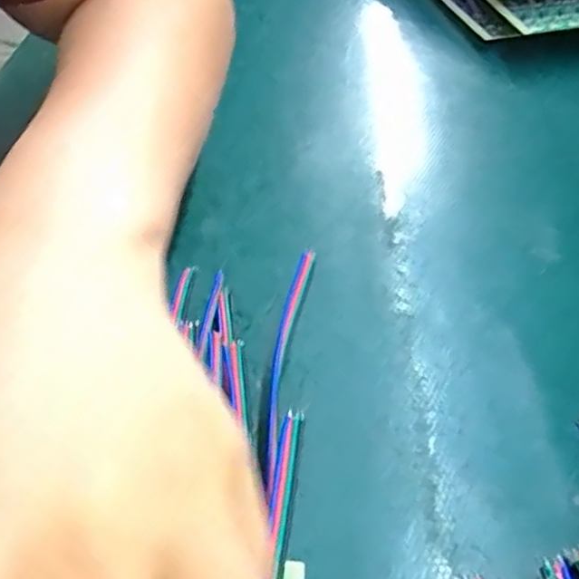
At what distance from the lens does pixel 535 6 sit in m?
0.380

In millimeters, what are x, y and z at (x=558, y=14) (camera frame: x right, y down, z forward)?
(161, -164, 377)

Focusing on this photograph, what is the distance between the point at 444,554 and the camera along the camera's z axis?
0.192 meters

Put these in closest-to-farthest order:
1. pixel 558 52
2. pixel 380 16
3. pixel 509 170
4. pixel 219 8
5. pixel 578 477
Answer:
pixel 578 477 < pixel 219 8 < pixel 509 170 < pixel 558 52 < pixel 380 16

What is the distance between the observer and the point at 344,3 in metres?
0.428

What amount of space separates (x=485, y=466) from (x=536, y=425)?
0.023 metres

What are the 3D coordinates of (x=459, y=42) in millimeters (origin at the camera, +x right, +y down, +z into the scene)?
(108, -157, 403)

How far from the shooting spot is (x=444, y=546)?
0.194m

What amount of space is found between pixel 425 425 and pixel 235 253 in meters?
0.103

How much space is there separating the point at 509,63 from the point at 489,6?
45mm

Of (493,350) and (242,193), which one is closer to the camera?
(493,350)

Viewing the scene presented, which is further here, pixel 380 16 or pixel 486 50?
pixel 380 16

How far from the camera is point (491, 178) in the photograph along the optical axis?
1.135ft

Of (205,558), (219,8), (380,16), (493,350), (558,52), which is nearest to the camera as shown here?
(205,558)

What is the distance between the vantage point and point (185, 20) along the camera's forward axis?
0.264 meters

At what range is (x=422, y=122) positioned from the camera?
0.360 m

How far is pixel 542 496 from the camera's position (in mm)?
204

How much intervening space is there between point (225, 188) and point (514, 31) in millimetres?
209

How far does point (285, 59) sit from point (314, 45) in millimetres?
23

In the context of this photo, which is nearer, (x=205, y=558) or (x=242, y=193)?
(x=205, y=558)

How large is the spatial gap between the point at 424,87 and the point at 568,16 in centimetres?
9.9

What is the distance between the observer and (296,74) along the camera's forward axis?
36.3 cm

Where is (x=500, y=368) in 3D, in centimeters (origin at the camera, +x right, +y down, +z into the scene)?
(7.3, 2.6, 23.2)
